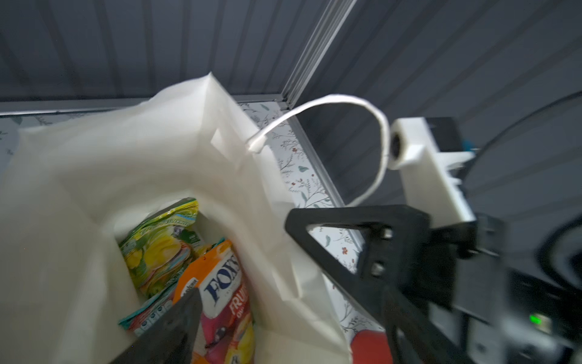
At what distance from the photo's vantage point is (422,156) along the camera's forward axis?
0.149 m

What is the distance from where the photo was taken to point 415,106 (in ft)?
1.325

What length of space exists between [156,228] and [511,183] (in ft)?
1.762

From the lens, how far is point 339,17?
469mm

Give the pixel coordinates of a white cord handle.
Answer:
[346, 100]

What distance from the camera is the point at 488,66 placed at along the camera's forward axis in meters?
0.315

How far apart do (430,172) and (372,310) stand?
9.6 centimetres

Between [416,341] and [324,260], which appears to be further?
[324,260]

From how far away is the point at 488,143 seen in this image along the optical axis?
1.087 feet

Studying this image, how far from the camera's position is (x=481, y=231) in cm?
9.5

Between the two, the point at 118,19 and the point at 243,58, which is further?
the point at 243,58

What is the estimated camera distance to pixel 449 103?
1.188ft

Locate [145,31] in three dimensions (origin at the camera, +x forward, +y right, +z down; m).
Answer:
(0.336, -0.241, -0.233)

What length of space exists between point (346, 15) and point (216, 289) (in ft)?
1.844

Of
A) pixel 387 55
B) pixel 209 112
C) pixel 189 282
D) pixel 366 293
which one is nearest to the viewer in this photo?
pixel 366 293

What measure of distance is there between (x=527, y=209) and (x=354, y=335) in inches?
14.20

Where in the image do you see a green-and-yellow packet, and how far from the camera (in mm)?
[160,243], 265 mm

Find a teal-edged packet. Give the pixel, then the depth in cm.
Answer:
(141,315), 20.3 cm

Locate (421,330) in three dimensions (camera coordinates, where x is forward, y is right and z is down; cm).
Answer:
(6.8, 4.3, 4.6)

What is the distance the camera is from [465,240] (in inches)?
3.98
